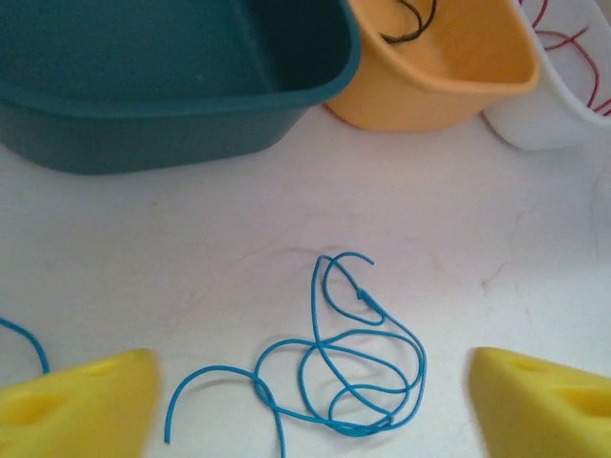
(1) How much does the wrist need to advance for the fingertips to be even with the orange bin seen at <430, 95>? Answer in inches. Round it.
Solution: 6 in
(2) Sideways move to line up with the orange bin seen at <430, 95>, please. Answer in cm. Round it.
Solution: 6 cm right
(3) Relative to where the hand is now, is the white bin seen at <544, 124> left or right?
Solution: right
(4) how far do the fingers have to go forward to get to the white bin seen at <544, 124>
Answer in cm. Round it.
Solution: 22 cm
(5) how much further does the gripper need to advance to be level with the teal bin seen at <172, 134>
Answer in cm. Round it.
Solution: 7 cm
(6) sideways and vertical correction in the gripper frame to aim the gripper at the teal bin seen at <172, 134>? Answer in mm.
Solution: 51 mm left and 44 mm up
